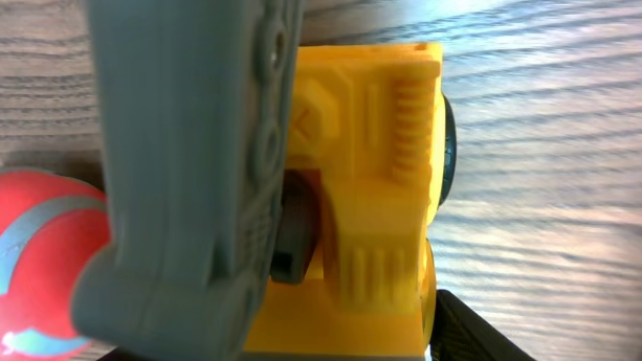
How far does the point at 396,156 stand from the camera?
59 mm

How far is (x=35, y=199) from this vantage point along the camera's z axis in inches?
3.50

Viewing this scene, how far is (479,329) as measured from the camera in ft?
0.225

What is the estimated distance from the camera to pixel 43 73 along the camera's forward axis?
0.110m

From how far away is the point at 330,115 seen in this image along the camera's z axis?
61 mm

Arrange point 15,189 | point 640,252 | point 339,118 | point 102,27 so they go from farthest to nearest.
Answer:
point 640,252 → point 15,189 → point 339,118 → point 102,27

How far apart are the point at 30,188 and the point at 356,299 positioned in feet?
0.296

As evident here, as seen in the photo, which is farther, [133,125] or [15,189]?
[15,189]

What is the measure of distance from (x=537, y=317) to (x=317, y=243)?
11.3 centimetres

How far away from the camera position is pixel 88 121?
0.377 feet

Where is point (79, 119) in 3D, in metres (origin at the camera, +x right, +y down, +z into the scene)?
(-0.081, -0.020, 0.115)

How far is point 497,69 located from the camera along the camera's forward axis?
0.321 ft

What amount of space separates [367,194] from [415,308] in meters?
0.024

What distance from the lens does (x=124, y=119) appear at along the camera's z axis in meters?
0.037

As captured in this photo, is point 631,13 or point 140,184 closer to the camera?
point 140,184

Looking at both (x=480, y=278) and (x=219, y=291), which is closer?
(x=219, y=291)

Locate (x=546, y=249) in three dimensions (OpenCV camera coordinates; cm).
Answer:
(8.0, 2.5, 11.9)

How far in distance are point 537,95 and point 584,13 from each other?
0.023 metres

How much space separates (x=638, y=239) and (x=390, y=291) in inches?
4.32

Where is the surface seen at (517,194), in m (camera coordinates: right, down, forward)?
(0.066, 0.005, 0.112)

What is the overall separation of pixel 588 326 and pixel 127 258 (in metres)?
0.163

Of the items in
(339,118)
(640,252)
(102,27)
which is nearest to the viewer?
(102,27)

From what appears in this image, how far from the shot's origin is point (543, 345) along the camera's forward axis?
0.443 feet
